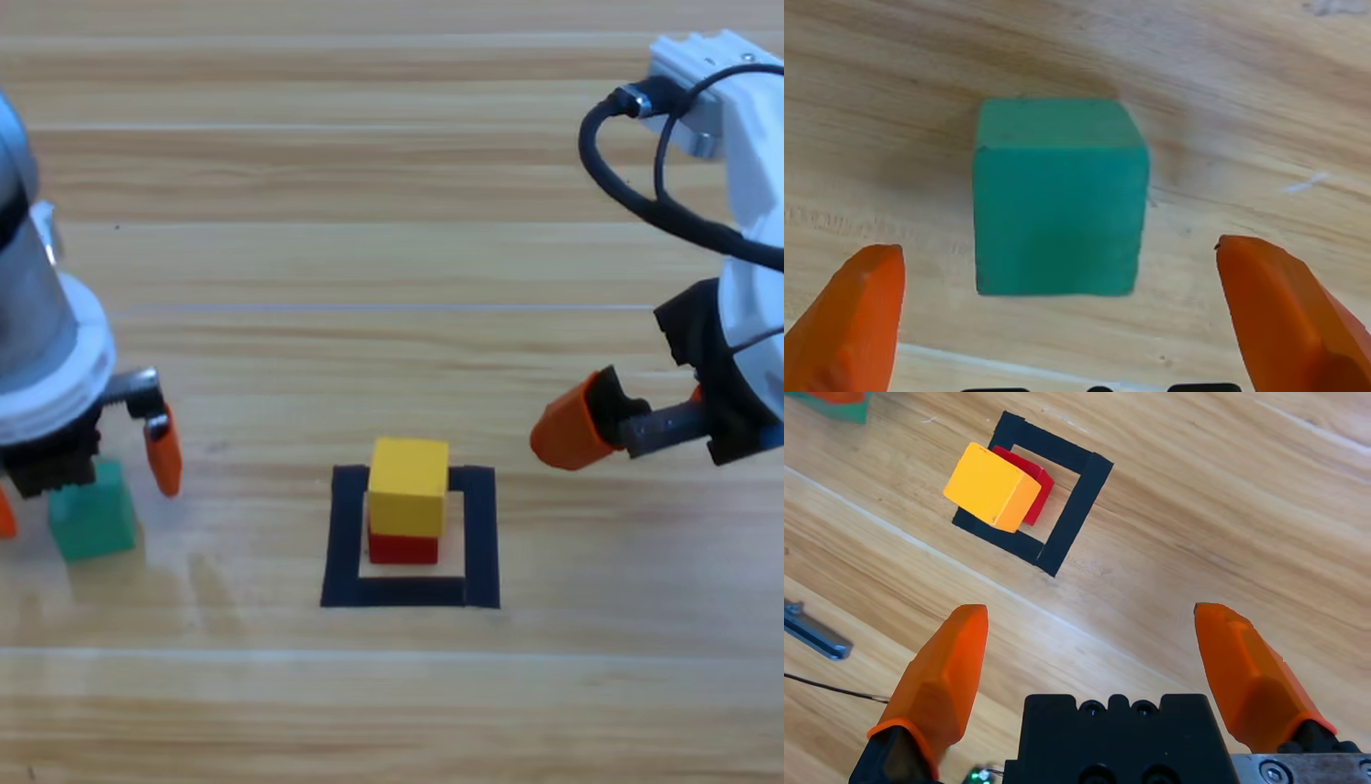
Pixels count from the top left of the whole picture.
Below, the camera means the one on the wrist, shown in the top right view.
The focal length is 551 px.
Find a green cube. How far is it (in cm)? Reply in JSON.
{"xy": [1059, 216], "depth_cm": 12.9}
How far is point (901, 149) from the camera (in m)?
0.163
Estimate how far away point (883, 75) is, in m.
0.152
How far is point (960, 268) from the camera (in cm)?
18.4
